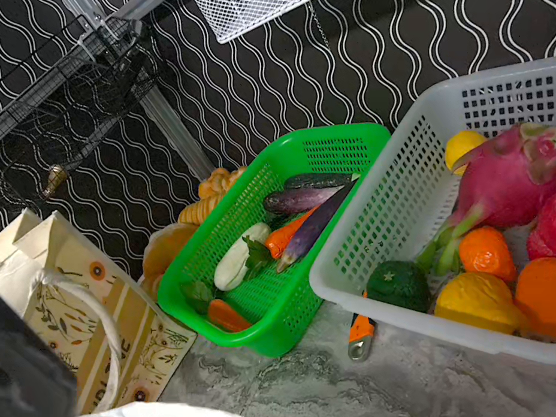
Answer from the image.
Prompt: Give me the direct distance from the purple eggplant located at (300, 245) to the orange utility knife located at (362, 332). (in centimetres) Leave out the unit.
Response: 18.2

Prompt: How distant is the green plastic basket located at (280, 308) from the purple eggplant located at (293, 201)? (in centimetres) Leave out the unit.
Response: 26.7

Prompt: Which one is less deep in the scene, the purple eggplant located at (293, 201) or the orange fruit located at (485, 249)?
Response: orange fruit

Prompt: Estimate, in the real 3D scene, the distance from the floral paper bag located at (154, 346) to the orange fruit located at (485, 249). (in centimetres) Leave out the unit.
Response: 47.2

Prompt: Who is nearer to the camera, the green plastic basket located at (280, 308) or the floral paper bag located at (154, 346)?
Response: green plastic basket

